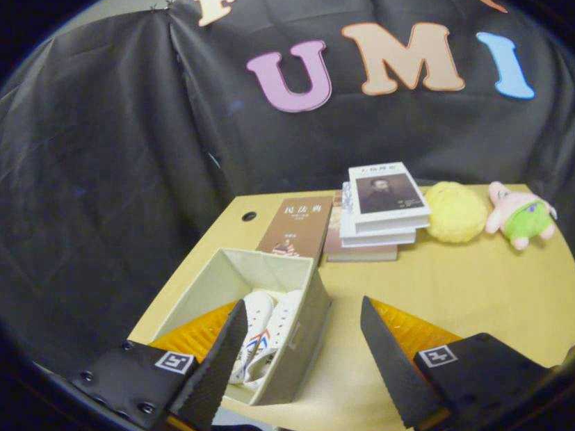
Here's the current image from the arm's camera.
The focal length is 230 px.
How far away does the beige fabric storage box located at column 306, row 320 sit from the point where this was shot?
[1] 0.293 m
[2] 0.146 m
[1] 0.293 m
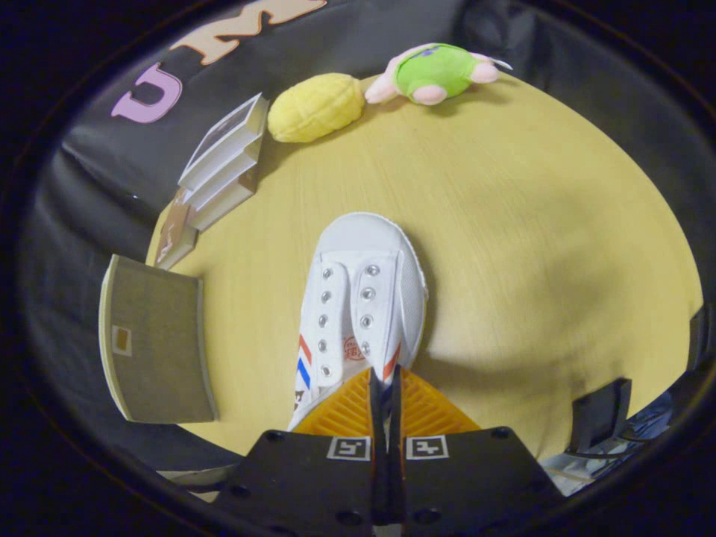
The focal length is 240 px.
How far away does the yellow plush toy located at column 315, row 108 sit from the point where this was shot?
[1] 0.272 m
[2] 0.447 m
[1] 0.272 m
